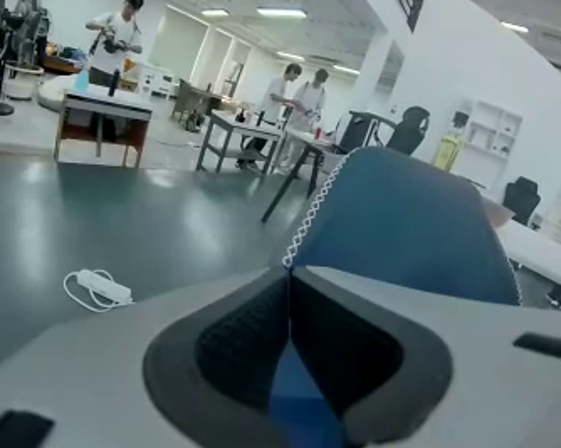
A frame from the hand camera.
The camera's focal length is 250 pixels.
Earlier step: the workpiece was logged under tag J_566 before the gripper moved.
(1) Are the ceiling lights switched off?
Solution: No, they are on.
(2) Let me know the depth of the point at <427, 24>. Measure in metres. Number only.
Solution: 2.98
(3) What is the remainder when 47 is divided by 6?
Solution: The remainder is 5, because 6 times 7 is 42 and 47 minus 42 is 5.
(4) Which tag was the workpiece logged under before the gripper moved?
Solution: Tag J_566
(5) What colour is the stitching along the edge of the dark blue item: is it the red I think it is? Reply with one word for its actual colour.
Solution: White
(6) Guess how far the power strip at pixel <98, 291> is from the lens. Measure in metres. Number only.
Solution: 0.82
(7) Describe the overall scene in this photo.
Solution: This is a bright indoor workspace with white walls, ceiling lights and several tables, seen at a tilt from a gripper-mounted camera. A few people in light-coloured tops are standing by the tables in the background. In the foreground are the dark gripper fingers, a dark blue surface with pale stitching along its edge, and a white power strip with a cord.
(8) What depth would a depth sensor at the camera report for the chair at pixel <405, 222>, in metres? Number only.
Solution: 0.30
